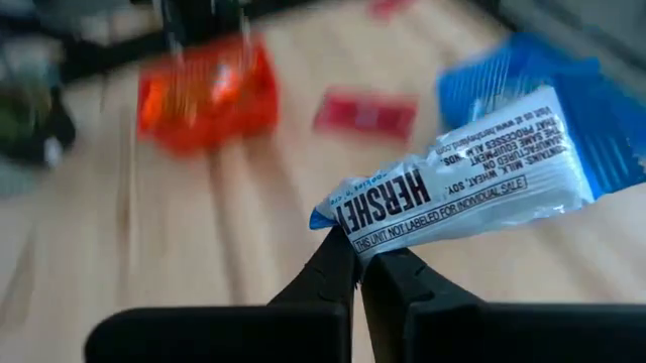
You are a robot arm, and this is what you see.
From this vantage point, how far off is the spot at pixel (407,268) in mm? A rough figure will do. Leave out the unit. 73
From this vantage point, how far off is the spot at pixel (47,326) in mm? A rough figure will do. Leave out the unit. 288
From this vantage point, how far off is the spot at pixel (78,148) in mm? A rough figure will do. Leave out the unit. 414
